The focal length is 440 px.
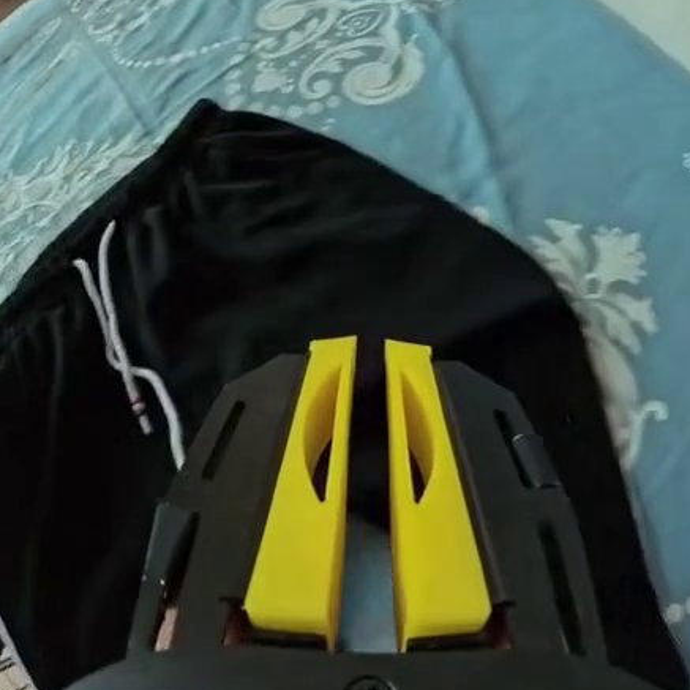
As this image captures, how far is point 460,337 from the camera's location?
0.312 meters

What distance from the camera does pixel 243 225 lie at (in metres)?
0.357

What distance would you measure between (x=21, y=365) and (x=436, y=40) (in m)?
0.511

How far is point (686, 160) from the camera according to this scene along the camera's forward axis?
0.335 m

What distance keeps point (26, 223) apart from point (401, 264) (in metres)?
0.400

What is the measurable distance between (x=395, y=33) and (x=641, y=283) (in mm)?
353

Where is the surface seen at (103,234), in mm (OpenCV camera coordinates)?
(-222, -102, 370)

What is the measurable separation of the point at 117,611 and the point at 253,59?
0.540 m

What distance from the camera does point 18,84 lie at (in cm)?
47.6

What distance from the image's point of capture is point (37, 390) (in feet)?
1.088

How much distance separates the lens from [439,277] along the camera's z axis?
331 millimetres

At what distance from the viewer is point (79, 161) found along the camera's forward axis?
0.416 m

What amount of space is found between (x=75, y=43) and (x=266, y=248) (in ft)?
1.613

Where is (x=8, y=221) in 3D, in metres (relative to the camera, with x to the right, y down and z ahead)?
(-0.375, -0.139, 0.406)

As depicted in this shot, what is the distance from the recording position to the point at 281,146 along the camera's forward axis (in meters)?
0.373

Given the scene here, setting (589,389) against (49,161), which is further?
(49,161)

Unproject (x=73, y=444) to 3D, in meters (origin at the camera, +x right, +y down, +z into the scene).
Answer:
(-0.224, 0.079, 0.323)

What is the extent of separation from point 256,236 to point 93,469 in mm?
231

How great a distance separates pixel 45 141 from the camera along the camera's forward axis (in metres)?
0.433
